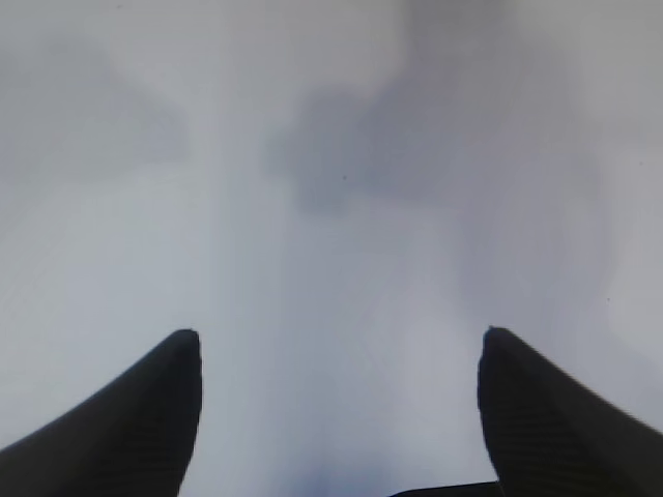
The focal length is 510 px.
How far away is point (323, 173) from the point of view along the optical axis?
266 mm

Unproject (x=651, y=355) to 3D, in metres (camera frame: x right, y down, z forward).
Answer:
(0.204, 0.079, 0.329)

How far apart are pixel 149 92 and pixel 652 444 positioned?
235 mm

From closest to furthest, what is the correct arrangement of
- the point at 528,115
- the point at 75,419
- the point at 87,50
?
the point at 75,419
the point at 87,50
the point at 528,115

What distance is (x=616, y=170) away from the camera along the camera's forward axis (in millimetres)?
311

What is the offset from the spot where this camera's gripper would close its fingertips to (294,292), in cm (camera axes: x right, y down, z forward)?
(-2.2, 0.0, 14.7)

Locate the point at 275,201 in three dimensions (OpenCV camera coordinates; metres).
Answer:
(-0.029, -0.016, 0.261)

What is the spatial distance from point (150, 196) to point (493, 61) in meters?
0.20

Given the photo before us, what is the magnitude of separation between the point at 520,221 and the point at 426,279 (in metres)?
0.07

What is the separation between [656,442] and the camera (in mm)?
75

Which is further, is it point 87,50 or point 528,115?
point 528,115

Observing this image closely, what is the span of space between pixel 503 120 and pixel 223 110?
0.510 ft

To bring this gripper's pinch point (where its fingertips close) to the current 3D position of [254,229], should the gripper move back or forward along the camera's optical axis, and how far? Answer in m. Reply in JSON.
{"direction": "forward", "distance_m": 0.139}

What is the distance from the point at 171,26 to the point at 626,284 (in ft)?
0.98

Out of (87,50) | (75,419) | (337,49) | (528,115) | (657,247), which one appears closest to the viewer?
(75,419)

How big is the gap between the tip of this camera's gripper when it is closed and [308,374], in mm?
160

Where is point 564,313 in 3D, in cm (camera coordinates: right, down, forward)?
(14.0, 4.9, 31.0)

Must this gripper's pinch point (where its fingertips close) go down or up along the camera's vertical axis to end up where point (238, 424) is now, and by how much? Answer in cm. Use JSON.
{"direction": "down", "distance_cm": 6.8}

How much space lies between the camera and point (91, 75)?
0.24 metres

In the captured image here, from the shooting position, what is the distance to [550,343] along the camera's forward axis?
0.31m

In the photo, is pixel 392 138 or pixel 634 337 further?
pixel 634 337

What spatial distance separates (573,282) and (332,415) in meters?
0.16

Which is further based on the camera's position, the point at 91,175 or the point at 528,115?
the point at 528,115

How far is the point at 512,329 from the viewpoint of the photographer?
0.30m

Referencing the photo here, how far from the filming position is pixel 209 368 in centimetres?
26.0

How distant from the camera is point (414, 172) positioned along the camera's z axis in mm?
279

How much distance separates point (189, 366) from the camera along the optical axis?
0.11 metres
